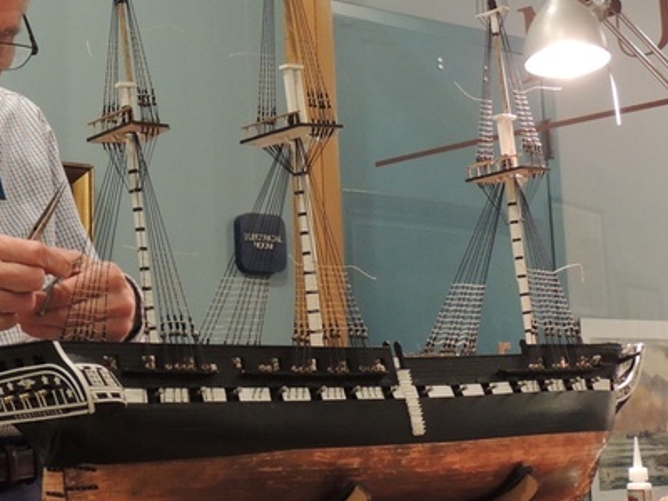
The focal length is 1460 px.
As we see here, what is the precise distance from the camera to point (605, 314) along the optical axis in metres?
3.27

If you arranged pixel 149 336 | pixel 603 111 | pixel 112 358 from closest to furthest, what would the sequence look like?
pixel 112 358 → pixel 149 336 → pixel 603 111

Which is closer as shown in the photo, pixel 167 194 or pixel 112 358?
pixel 112 358

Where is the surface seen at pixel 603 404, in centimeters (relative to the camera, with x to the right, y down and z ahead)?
(36, 21, 207)

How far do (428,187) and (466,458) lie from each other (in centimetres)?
200

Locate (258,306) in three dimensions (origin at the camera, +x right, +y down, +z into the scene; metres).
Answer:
(-0.20, 0.14, 3.79)

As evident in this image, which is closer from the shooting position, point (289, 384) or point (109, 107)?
point (289, 384)

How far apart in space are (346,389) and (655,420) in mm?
1628

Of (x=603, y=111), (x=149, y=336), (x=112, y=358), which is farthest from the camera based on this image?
(x=603, y=111)

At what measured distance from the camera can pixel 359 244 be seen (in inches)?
151

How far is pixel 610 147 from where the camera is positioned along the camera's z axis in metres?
3.27

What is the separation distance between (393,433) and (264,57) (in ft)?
7.75

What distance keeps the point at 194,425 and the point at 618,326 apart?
1.87m

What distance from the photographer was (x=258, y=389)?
1.60m

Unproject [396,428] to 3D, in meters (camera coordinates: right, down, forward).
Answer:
(0.07, 0.20, 1.72)

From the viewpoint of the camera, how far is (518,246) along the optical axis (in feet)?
8.28

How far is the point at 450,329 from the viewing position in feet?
9.07

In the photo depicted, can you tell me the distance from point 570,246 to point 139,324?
1682 mm

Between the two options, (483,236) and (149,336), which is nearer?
(149,336)

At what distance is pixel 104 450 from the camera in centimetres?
145

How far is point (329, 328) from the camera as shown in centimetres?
266

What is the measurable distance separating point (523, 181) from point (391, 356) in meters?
0.95

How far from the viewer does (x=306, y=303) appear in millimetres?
2308
